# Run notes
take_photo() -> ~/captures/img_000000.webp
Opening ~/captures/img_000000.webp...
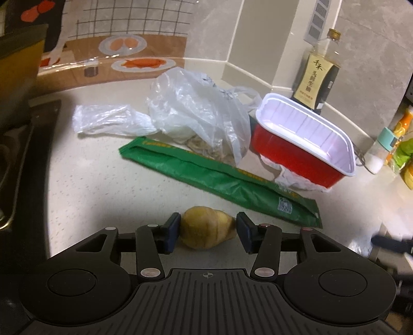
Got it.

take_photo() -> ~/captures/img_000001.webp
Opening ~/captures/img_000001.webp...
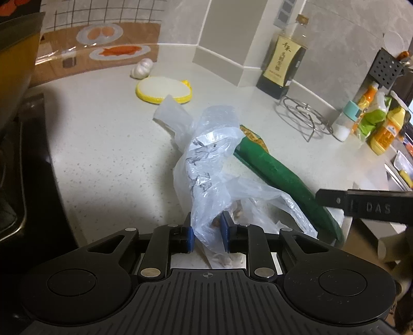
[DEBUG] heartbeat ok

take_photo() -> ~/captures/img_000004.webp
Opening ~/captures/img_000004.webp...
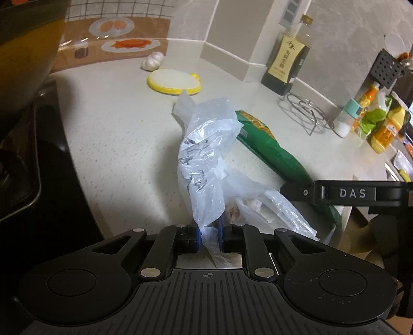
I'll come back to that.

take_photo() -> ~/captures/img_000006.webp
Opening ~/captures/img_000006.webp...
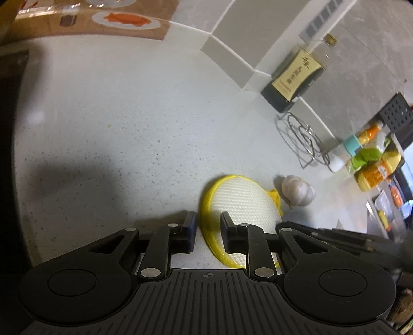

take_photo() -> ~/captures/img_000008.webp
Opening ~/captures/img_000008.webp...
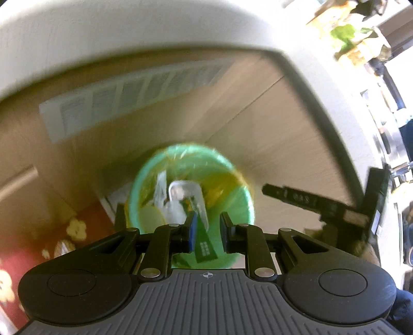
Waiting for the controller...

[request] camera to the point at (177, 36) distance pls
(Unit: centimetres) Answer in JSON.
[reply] {"result_cm": 13}
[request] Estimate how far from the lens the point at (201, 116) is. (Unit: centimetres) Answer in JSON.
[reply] {"result_cm": 47}
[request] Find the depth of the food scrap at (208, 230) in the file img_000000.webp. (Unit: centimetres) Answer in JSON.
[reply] {"result_cm": 13}
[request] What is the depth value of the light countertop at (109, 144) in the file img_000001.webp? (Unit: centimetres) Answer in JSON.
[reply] {"result_cm": 22}
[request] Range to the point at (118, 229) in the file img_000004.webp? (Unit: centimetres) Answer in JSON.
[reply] {"result_cm": 15}
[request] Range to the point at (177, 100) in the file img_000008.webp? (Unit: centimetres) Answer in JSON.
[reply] {"result_cm": 29}
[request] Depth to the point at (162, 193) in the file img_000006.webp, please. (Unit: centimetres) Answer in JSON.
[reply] {"result_cm": 17}
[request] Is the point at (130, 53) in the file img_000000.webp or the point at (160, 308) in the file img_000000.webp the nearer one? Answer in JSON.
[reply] {"result": "point at (160, 308) in the file img_000000.webp"}
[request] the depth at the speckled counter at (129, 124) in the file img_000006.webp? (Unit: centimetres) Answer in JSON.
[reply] {"result_cm": 20}
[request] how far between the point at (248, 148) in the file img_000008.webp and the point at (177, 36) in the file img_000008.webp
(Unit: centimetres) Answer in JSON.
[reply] {"result_cm": 36}
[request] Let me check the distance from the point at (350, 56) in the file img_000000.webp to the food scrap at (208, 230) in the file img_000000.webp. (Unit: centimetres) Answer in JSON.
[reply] {"result_cm": 59}
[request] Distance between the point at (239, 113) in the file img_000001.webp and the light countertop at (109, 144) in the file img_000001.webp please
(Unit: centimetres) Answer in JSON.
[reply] {"result_cm": 25}
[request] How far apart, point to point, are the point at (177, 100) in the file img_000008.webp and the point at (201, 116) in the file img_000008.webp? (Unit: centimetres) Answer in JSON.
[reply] {"result_cm": 18}
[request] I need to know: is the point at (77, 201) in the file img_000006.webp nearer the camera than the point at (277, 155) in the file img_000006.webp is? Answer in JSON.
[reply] {"result": true}
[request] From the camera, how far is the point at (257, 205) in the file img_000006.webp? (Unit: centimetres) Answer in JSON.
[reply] {"result_cm": 20}
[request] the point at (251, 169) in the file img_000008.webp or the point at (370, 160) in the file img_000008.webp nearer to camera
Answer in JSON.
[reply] {"result": "point at (370, 160) in the file img_000008.webp"}
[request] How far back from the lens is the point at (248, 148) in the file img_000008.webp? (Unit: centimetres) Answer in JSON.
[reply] {"result_cm": 47}
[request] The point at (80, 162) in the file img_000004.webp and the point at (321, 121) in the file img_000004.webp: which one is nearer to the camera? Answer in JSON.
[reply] {"result": "point at (80, 162) in the file img_000004.webp"}
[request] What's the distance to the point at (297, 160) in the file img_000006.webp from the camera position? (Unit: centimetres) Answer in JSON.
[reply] {"result_cm": 36}
